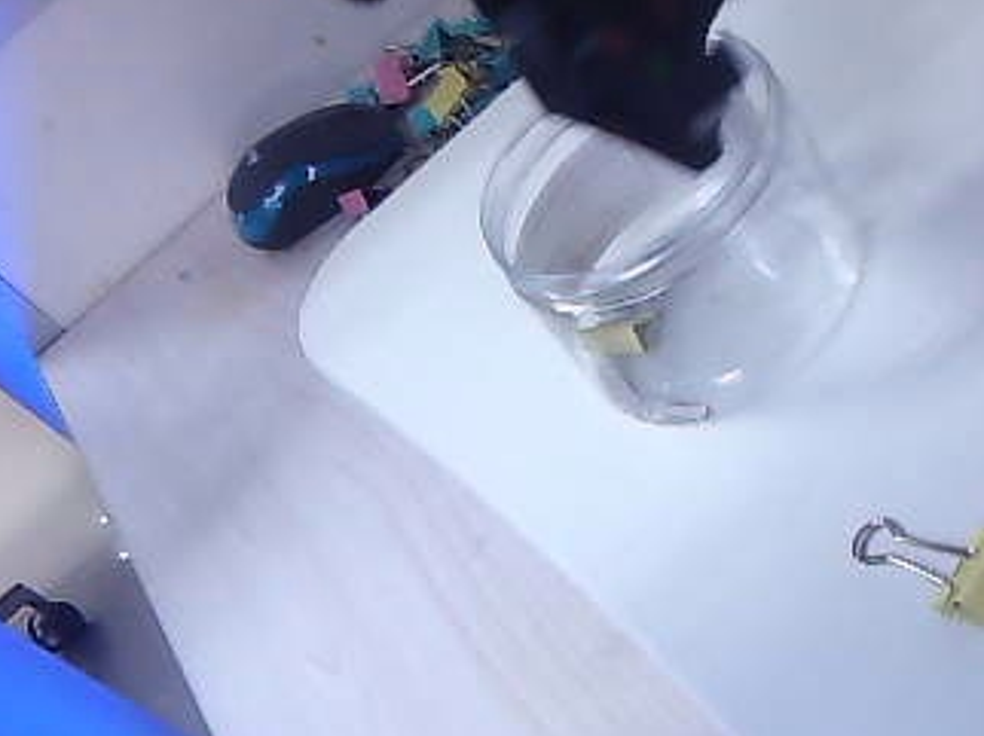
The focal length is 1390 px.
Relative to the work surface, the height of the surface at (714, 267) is 44 millimeters.
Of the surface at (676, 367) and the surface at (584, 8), the surface at (584, 8) is higher.
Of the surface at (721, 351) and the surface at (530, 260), the surface at (530, 260) is higher.
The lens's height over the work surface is 296 millimeters.
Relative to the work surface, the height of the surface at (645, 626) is 0 millimeters.
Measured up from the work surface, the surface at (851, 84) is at 0 millimeters.
